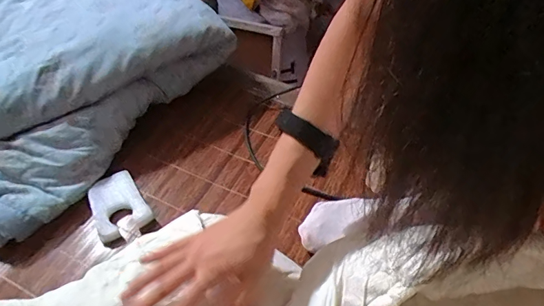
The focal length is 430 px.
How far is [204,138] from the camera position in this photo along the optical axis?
691 millimetres

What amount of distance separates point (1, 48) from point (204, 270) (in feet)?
1.516

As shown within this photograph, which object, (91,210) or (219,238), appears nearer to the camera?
(219,238)

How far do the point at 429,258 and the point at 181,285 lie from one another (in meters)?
0.252

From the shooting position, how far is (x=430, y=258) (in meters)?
0.424

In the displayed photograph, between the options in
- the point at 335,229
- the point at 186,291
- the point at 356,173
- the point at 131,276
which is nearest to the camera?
the point at 186,291

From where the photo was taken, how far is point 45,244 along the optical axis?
22.13 inches

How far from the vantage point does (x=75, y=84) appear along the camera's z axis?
0.590 m

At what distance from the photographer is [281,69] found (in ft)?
3.697

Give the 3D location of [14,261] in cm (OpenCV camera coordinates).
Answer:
(-33.2, 13.9, 55.0)

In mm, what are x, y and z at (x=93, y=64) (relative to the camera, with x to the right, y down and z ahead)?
(-249, -124, 598)

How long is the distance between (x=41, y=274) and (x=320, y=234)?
35.4cm

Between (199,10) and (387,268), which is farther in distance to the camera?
(199,10)

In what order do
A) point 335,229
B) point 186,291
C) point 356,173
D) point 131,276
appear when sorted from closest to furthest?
1. point 186,291
2. point 131,276
3. point 335,229
4. point 356,173

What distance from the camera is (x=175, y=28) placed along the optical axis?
25.54 inches

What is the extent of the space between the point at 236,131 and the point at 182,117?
0.302 feet

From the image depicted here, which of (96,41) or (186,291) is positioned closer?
(186,291)

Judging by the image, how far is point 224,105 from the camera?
2.409 feet

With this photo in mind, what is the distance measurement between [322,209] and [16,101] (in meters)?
0.445

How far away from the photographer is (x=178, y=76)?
0.668 m

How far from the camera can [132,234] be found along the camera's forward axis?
1.880ft

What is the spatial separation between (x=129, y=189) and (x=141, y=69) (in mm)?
175

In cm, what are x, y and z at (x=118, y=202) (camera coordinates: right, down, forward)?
(-21.1, 6.8, 58.7)
